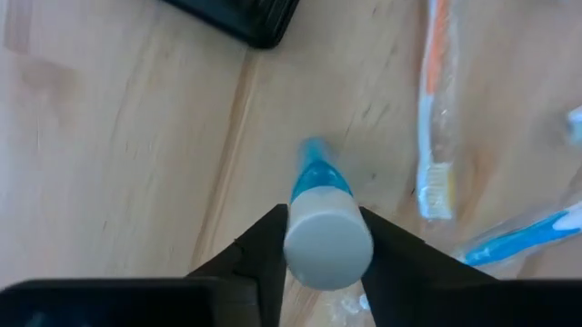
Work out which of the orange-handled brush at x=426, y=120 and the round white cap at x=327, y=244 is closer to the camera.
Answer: round white cap
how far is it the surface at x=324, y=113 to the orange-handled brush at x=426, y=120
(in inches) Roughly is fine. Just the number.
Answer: 2
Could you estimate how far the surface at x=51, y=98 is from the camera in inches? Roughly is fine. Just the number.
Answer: 6
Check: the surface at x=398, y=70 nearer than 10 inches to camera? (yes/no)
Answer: Yes.
